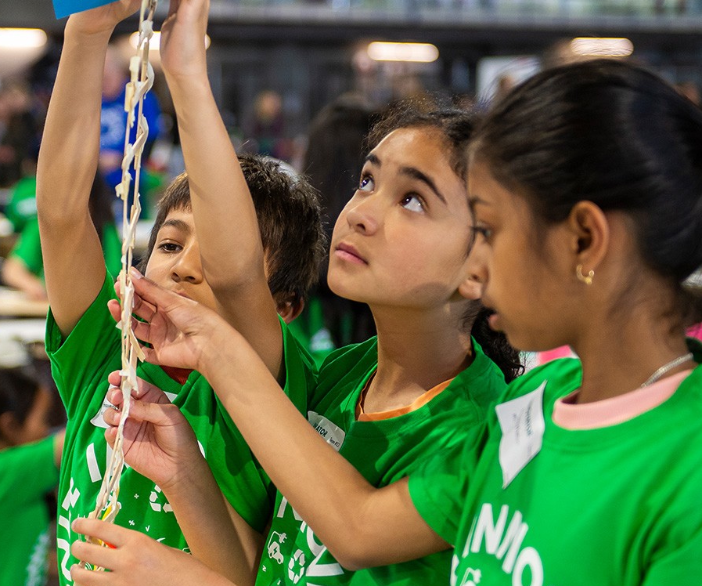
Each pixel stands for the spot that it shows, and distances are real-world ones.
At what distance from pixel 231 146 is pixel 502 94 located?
30 centimetres

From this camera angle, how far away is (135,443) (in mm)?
1208

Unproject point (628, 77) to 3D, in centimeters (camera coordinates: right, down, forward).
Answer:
(24, -19, 93)

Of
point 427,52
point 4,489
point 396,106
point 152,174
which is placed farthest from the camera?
point 427,52

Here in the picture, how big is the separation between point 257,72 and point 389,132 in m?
19.8

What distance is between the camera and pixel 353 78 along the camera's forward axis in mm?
21337

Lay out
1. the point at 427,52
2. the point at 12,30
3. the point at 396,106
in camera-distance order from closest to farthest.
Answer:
the point at 396,106 → the point at 12,30 → the point at 427,52

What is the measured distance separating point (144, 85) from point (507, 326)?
15.6 inches

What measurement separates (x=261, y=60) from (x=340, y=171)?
18.3 metres

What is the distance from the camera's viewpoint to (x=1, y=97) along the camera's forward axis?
1067cm

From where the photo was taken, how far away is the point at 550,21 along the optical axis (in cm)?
2167

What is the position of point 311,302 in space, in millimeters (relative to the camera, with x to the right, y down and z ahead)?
(-103, 26, 2818)

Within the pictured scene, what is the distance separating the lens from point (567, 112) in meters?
0.93

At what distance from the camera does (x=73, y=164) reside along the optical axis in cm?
127

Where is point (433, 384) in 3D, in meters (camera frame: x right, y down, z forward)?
(0.10, 0.11, 1.27)

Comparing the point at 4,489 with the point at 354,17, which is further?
the point at 354,17

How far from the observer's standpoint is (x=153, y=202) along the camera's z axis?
22.2ft

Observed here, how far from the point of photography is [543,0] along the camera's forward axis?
2163cm

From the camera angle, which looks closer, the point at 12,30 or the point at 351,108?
the point at 351,108

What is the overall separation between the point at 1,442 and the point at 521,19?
19880mm

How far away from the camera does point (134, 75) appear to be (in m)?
0.96

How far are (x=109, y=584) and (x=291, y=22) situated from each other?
19.8 meters

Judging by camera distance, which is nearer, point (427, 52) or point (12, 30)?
point (12, 30)
